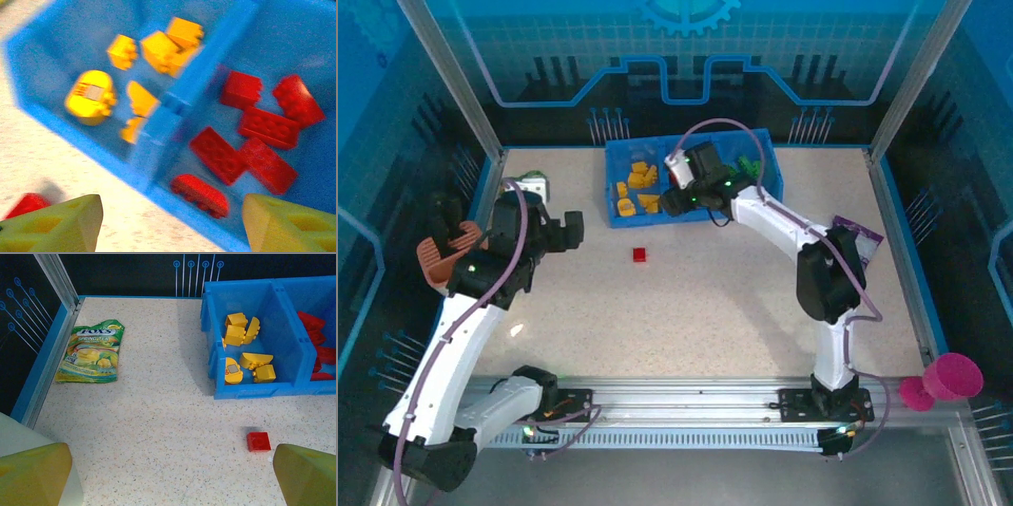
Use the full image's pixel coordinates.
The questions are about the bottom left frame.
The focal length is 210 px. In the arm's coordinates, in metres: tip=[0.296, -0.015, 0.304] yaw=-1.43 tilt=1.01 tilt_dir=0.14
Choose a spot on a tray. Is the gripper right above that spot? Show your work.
Tray: pixel (252, 391)
Spot straight below the gripper: (171, 489)
Error right in the image ≈ 0.150 m
Error up in the image ≈ 0.159 m
Image right, in the arm's axes = (cos(yaw), sin(yaw)) = (cos(-1.43), sin(-1.43)) = (0.140, -0.990)
Image up, in the arm's axes = (-sin(yaw), cos(yaw)) = (0.990, 0.140)
Move = error right * image right + error up * image up = 0.150 * (0.140, -0.990) + 0.159 * (0.990, 0.140) = (0.178, -0.126) m
Target = tip + move = (0.296, -0.015) + (0.178, -0.126) = (0.474, -0.141) m
Length of the move = sqrt(0.178^2 + (-0.126)^2) = 0.218 m
Lined up (within 0.02 m)? 0.218 >= 0.02, so no
